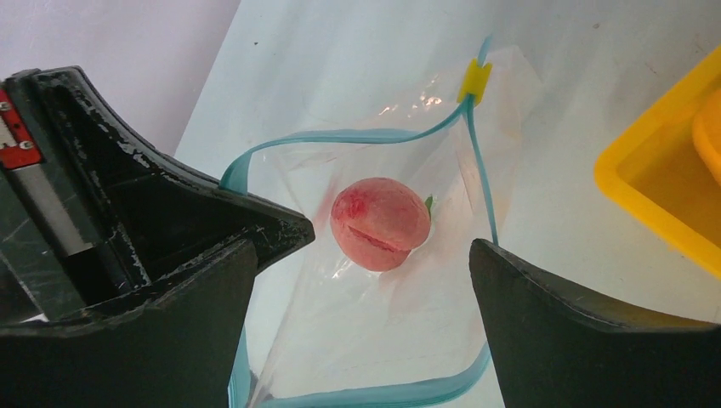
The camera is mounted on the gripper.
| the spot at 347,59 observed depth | 17.1 in |
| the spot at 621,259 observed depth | 10.0 in |
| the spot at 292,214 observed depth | 7.1 in |
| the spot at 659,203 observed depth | 9.8 in |
